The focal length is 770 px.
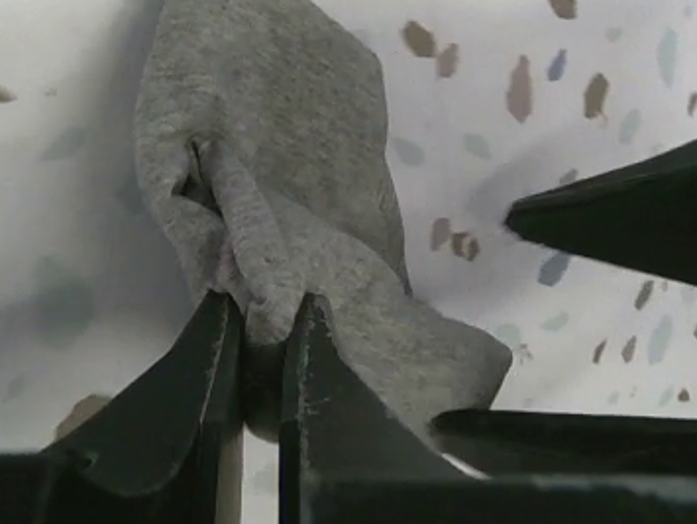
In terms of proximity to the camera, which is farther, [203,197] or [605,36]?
[605,36]

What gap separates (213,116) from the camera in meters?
0.154

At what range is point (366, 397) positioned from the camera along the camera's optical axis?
0.314 ft

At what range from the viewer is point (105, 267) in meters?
0.171

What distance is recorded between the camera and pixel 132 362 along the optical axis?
0.182 meters

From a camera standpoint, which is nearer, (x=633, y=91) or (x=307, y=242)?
(x=307, y=242)

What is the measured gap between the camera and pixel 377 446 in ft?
0.263

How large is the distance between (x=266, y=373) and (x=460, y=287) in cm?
14.9

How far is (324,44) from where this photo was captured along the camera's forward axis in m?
0.181

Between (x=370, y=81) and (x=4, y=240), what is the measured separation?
0.311ft

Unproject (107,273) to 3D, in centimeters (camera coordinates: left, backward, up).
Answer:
(5.5, -17.2, -0.3)

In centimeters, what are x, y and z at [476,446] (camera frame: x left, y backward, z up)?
(-2.7, -16.9, -3.9)

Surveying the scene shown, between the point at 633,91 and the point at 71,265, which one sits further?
the point at 633,91

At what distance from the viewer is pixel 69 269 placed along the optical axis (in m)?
0.166

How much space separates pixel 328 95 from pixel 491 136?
7.2 centimetres

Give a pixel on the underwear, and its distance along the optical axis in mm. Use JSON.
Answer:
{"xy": [271, 150], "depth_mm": 171}

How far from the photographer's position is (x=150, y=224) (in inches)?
6.90

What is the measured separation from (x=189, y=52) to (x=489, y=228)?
126mm
